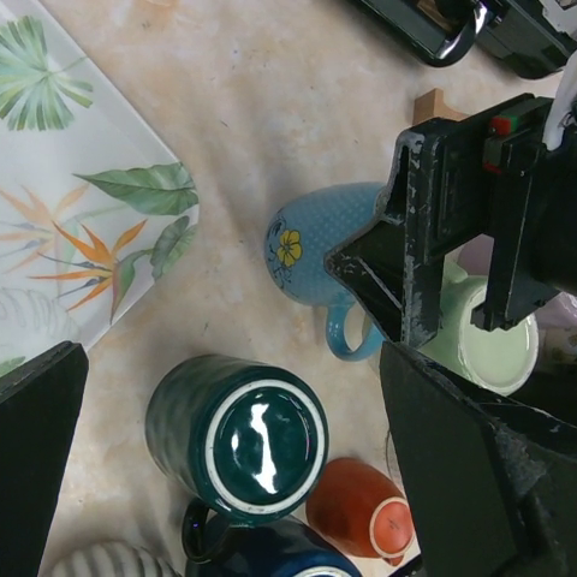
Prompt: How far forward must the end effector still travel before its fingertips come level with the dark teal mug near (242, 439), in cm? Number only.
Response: 3.2

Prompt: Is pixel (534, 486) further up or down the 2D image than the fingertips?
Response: down

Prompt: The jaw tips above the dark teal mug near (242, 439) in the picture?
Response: yes

